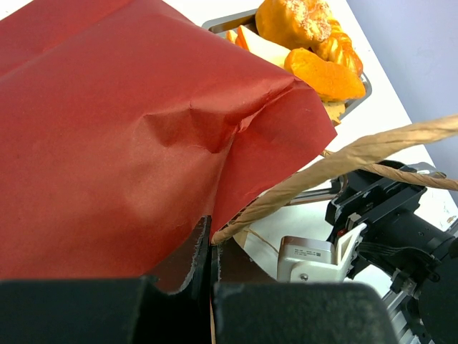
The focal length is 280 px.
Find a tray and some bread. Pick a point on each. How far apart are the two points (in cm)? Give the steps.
Tray: at (218, 25), depth ≈ 44.5 cm
Bread: at (293, 24), depth ≈ 43.2 cm
Offset across the image ≈ 11.8 cm
Depth offset = 44.5 - 43.2 = 1.3 cm
Total distance = √(offset across the image² + depth offset²) = √(11.8² + 1.3²) = 11.9 cm
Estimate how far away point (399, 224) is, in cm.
22.2
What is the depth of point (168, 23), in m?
0.184
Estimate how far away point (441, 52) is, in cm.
62.5
